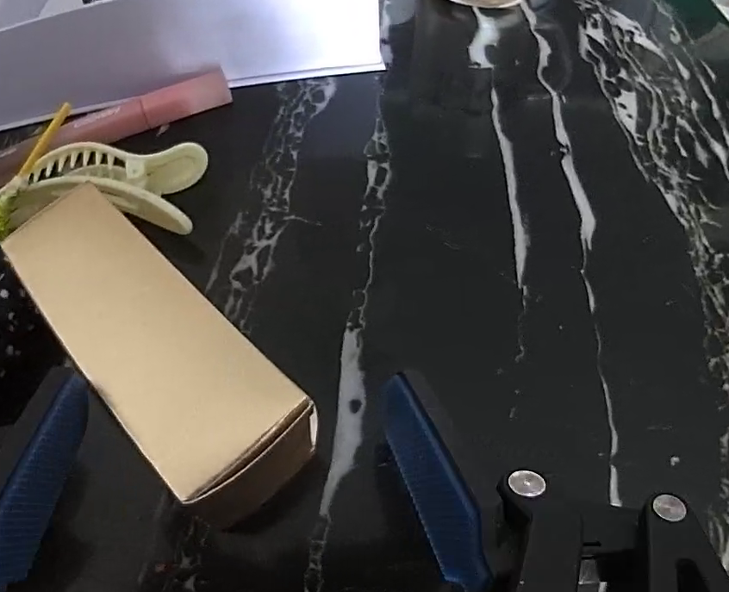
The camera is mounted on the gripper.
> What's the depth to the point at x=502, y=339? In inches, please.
~6.5 in
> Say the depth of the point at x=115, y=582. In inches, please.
~4.9 in
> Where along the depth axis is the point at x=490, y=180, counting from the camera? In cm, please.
~19.9 cm
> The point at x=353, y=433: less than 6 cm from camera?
nope
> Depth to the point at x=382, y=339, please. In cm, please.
~16.6 cm
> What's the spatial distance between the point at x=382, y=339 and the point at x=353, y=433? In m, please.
~0.031 m
